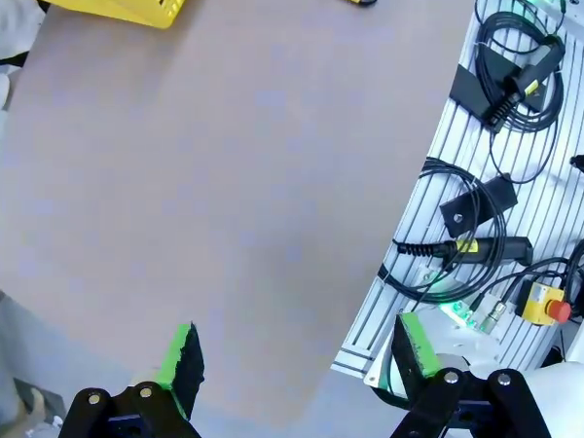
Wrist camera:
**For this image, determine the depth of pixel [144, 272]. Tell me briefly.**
43 cm or so.

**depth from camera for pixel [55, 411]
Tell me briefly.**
About 147 cm.

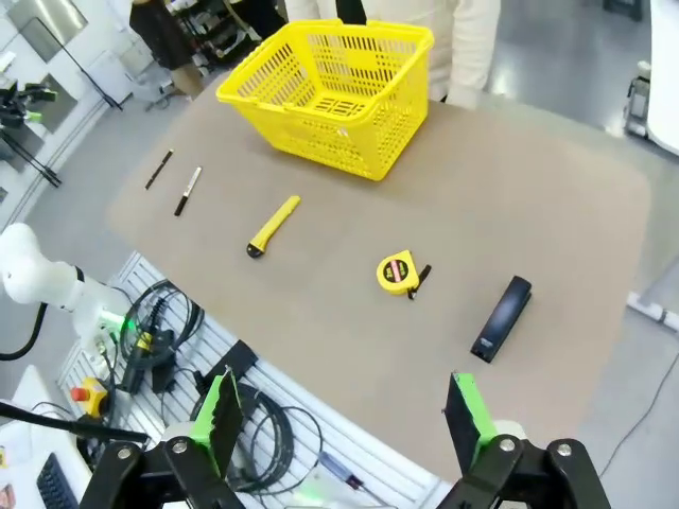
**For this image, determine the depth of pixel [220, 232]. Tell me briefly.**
83 cm or so.

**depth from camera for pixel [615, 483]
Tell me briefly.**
About 92 cm.

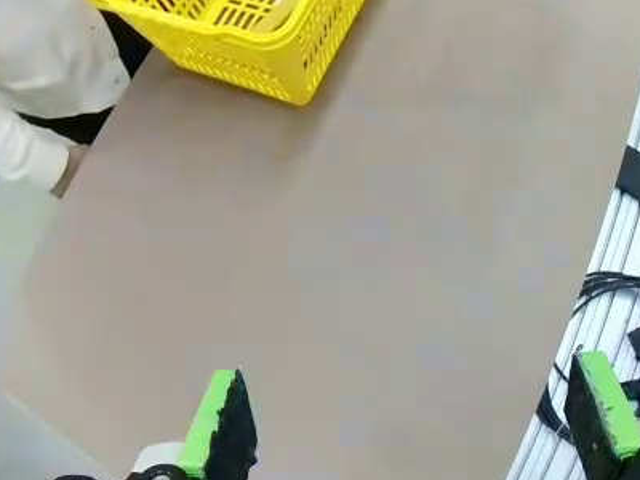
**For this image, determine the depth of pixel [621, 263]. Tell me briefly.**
68 cm or so.

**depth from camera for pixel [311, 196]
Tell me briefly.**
About 62 cm.

